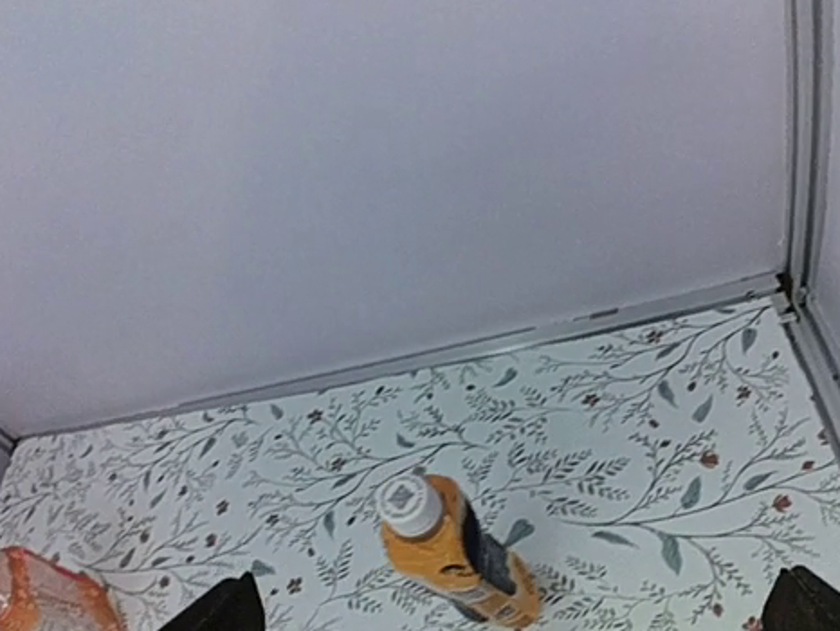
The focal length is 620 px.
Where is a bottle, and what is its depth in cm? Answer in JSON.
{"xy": [53, 610], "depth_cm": 41.9}
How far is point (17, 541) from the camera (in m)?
0.620
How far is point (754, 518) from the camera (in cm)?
44.4
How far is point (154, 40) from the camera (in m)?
0.403
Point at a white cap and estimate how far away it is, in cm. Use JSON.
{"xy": [408, 502], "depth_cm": 29.7}
